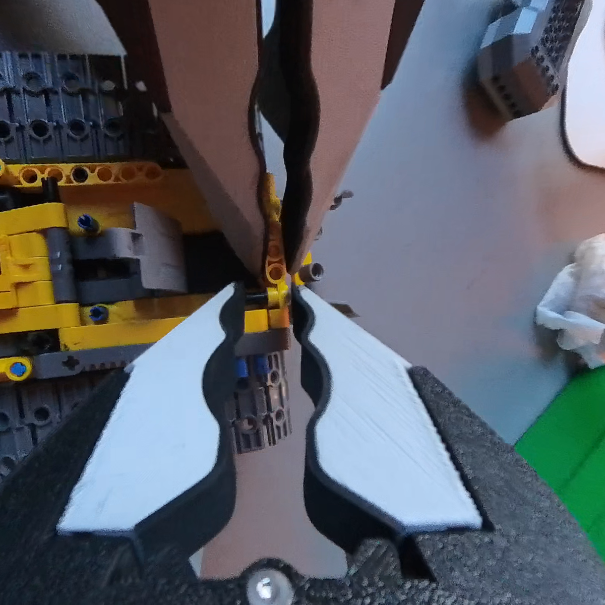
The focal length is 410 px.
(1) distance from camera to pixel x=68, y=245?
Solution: 13.5 cm
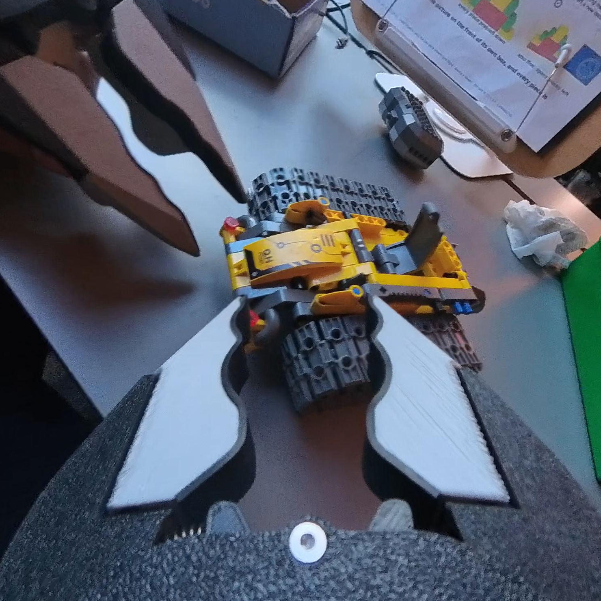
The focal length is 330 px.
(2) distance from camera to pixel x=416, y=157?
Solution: 38.7 cm
